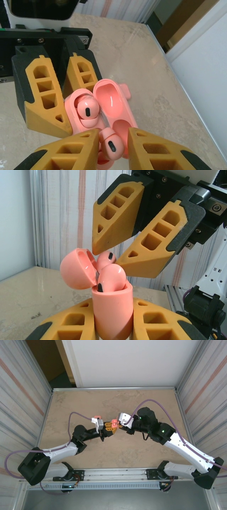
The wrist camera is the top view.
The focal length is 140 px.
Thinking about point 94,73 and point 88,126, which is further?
point 94,73

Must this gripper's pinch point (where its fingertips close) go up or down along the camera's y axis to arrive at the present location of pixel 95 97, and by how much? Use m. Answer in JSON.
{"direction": "up", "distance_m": 0.024}

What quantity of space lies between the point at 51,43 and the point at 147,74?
1.664 feet

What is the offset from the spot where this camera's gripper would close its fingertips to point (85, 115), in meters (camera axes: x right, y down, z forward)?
(-0.019, -0.012, 0.001)

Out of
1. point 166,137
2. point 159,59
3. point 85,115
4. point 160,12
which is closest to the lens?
point 85,115

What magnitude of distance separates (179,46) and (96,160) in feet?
2.595

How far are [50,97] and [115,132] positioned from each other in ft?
0.177

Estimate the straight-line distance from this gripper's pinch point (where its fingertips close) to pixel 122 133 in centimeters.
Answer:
1.0

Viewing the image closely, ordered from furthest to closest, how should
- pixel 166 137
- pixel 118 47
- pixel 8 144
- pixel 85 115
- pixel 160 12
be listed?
pixel 160 12, pixel 118 47, pixel 166 137, pixel 8 144, pixel 85 115

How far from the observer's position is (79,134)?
8.1 cm

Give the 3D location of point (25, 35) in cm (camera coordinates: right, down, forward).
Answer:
(-7.3, -4.1, 11.5)

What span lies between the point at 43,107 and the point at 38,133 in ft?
0.953

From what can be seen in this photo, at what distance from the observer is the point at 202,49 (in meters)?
0.639

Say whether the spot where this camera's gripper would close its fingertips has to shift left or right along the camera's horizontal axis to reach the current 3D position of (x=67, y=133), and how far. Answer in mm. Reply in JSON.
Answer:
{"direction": "left", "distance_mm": 32}

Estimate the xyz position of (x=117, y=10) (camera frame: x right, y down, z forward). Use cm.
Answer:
(2.7, -40.2, 75.8)

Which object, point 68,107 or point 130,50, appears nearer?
point 68,107

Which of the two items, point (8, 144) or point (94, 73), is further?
point (8, 144)

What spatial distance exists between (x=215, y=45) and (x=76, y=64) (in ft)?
2.224

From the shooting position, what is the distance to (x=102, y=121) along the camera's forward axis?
105mm

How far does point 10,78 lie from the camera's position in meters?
0.133

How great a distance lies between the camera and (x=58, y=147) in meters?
0.066

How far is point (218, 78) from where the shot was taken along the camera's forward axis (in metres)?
0.587

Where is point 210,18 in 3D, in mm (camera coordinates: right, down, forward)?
(423, -284, 600)

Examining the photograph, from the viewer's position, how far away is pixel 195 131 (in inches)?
20.72

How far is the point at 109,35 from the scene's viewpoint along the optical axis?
0.633m

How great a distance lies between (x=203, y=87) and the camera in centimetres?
64.4

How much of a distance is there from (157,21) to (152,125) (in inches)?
111.80
